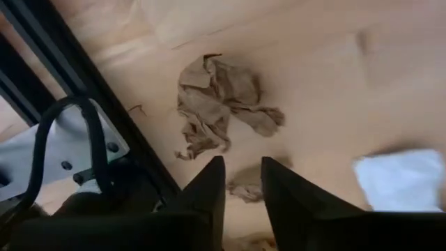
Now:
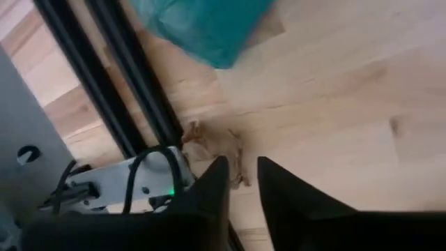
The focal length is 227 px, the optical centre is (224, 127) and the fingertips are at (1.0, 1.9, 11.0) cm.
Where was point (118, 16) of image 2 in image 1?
out of view
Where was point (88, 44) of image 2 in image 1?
out of view
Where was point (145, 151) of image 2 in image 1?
[52, 107]
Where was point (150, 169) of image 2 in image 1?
[69, 133]
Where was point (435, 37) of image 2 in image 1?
out of view
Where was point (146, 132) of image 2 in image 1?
[54, 87]
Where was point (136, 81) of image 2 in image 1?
[18, 12]
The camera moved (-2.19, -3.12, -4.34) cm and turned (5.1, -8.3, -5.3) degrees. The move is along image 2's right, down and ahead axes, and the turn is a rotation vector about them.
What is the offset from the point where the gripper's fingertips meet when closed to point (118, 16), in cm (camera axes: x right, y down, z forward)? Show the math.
Same point in image 1: out of view, so can't triangulate
Depth by eye ≈ 19.9 cm
Right of the camera ≈ -9.5 cm
Down from the camera ≈ -9.9 cm
From the fingertips = (right, down, depth) − fingertips = (-9.5, -9.9, 19.9) − (1.0, 1.9, 11.0) = (-10.5, -11.8, 8.9) cm
Between the fingers? no
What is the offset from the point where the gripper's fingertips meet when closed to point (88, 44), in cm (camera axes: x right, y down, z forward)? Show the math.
Same point in image 1: out of view, so can't triangulate
Depth by eye ≈ 22.0 cm
Right of the camera ≈ -13.4 cm
Down from the camera ≈ -8.2 cm
From the fingertips = (right, down, depth) − fingertips = (-13.4, -8.2, 22.0) − (1.0, 1.9, 11.0) = (-14.4, -10.1, 11.0) cm
Between the fingers? no
